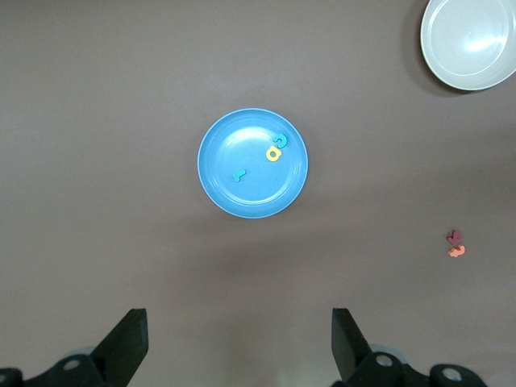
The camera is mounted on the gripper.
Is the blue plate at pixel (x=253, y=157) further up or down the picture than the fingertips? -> up
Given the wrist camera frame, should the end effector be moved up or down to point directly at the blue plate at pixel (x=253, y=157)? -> up
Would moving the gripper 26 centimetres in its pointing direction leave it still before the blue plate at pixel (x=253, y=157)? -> yes
